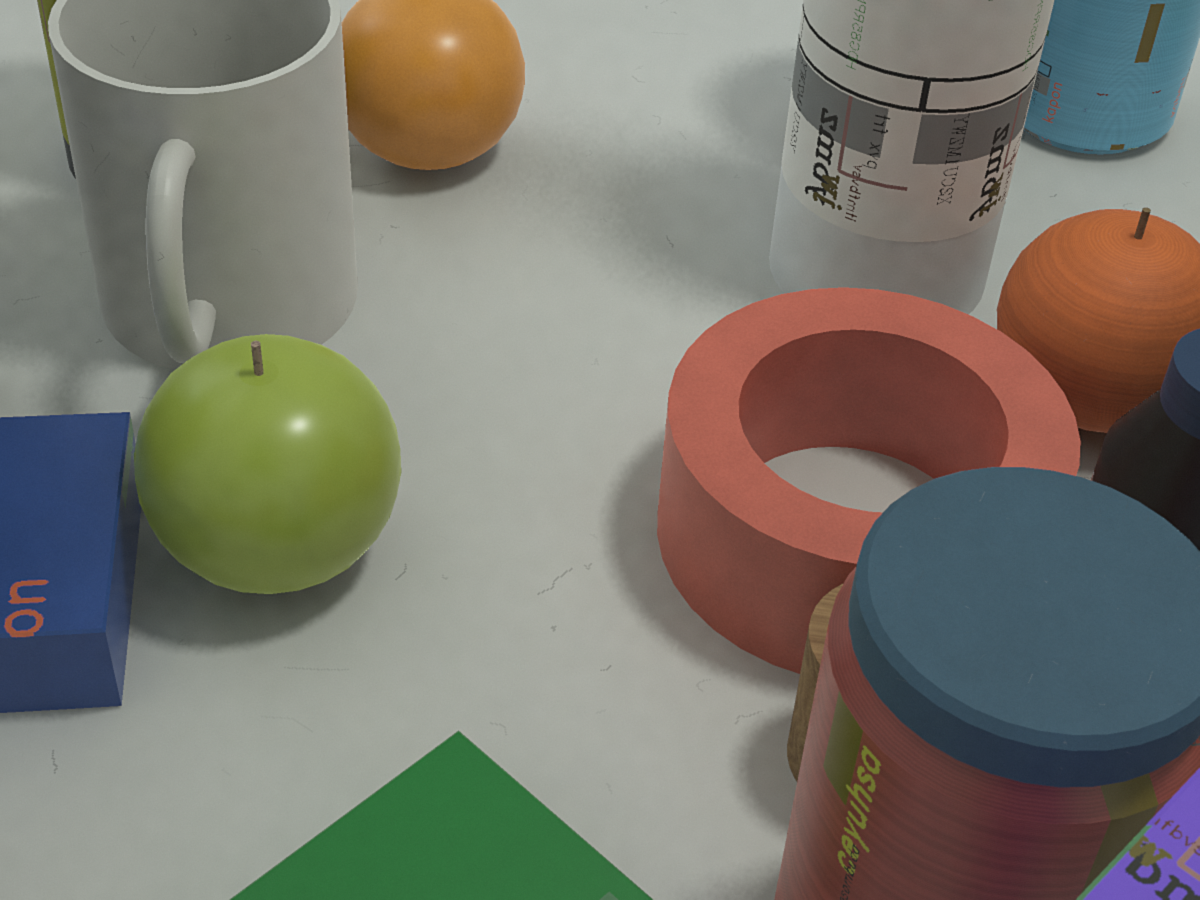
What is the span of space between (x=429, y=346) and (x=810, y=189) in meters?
0.135

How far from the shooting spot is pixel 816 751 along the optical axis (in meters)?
0.379

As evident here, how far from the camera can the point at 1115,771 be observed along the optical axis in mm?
333

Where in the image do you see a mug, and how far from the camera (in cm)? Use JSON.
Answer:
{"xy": [212, 157], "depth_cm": 53.0}

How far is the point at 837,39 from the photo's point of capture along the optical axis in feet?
1.815

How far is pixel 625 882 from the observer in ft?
1.393

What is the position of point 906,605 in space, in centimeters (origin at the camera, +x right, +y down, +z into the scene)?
(5.8, 3.0, 34.8)

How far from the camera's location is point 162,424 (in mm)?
486

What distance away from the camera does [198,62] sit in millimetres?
601

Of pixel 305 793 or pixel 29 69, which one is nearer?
pixel 305 793

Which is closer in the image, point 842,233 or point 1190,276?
point 1190,276

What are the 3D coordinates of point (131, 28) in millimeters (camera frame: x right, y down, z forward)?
(-149, -134, 581)

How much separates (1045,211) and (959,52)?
147mm

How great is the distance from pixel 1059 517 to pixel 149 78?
358 mm

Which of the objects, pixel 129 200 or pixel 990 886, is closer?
pixel 990 886

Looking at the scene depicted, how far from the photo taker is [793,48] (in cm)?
74.6

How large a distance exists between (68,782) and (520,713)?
0.119m

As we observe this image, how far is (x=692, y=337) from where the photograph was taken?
611 mm
